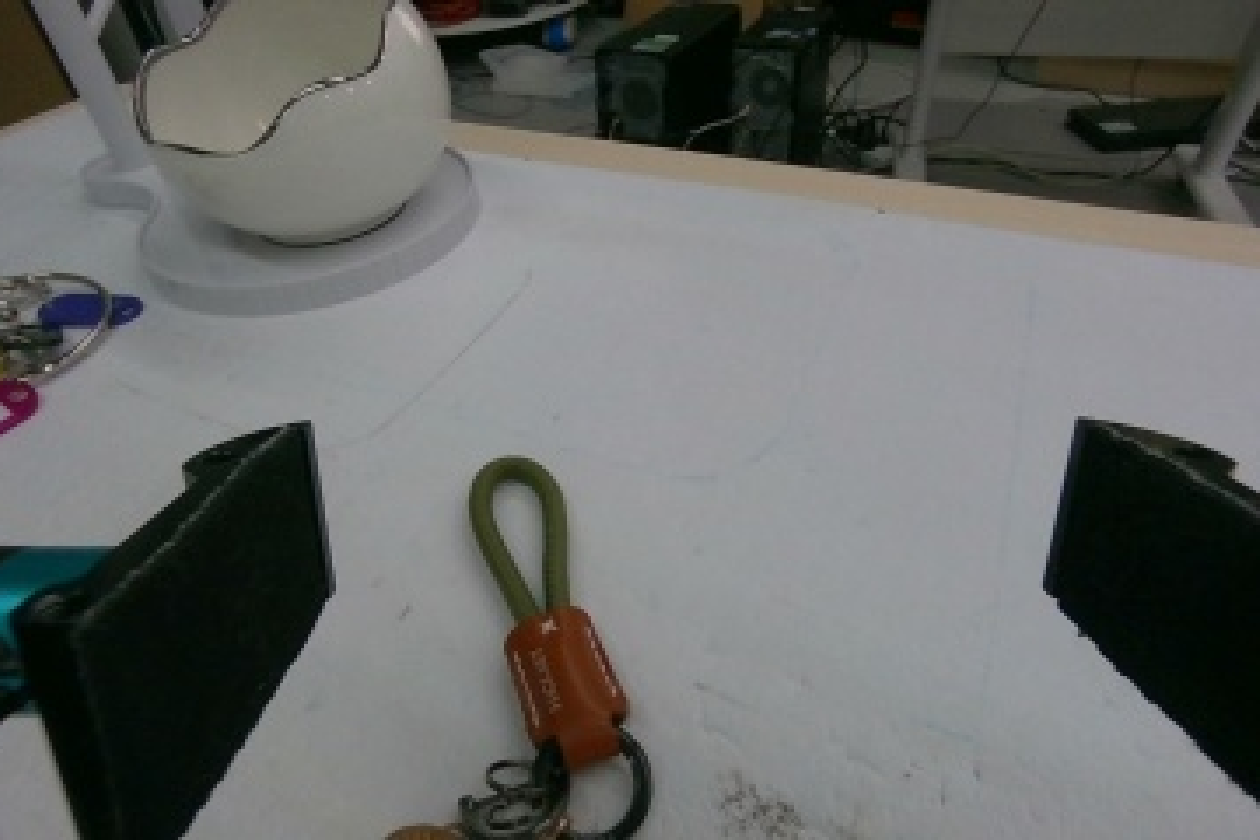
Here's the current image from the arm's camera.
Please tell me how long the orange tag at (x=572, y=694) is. about 39 mm
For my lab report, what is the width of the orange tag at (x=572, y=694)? about 24 mm
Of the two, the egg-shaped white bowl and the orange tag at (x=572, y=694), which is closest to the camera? the orange tag
